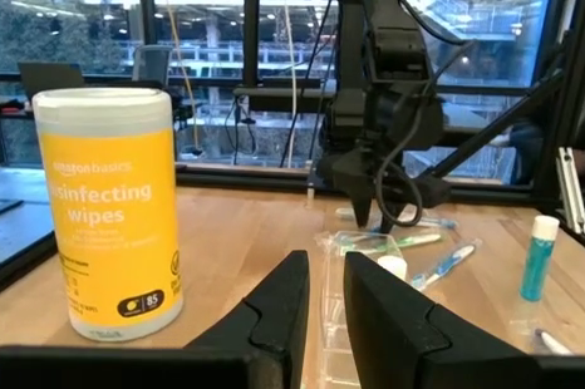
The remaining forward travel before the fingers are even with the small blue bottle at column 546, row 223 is 294 mm.
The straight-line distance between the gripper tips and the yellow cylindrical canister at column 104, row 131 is 250 mm.
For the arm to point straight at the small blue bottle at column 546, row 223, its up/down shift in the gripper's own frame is 116 mm down.
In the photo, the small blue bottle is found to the right of the gripper.
